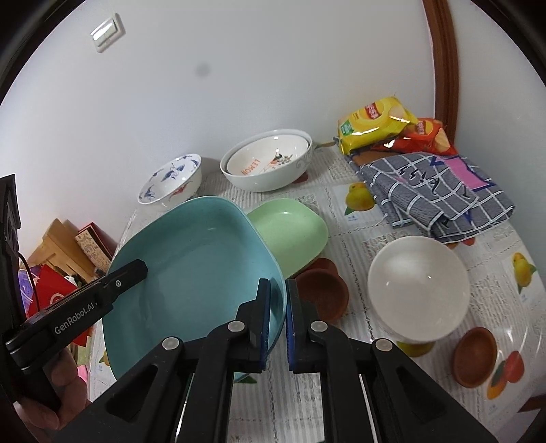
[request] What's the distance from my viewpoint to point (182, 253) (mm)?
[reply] approx. 165 mm
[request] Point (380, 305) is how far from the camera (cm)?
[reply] approx. 18.5 cm
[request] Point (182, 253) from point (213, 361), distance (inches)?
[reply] approx. 5.0 in
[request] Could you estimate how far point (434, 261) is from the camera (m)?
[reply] approx. 0.196 m
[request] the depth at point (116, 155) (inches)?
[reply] approx. 17.8 in
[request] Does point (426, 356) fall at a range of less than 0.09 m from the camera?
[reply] no
